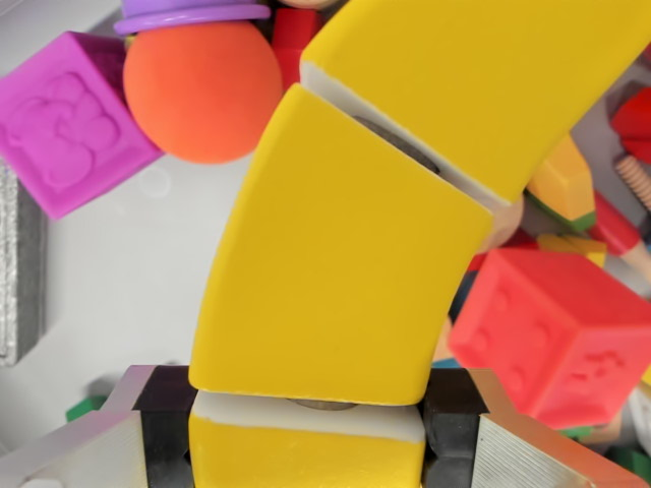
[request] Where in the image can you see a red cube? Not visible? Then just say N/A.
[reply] (554, 331)
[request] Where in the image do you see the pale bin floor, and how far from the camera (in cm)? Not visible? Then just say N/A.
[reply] (112, 295), 28 cm
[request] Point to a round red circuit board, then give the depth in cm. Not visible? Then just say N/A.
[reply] N/A
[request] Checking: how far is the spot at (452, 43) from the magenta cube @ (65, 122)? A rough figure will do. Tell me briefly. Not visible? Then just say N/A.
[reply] About 18 cm.
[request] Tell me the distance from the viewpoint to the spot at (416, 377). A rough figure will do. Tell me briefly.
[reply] Its depth is about 9 cm.
